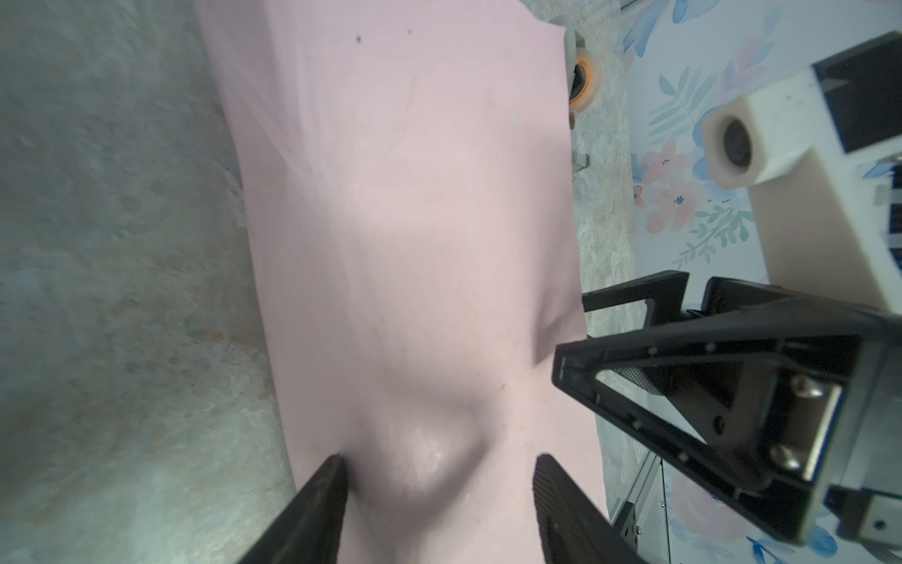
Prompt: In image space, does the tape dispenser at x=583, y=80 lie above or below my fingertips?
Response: Above.

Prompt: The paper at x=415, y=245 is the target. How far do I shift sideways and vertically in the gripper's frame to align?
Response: 0.3 inches left; 2.4 inches up.

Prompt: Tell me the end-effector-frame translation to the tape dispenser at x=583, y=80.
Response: 4.7 inches right; 4.5 inches up; 9.6 inches forward.

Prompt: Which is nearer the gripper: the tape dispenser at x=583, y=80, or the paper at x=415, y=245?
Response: The paper.

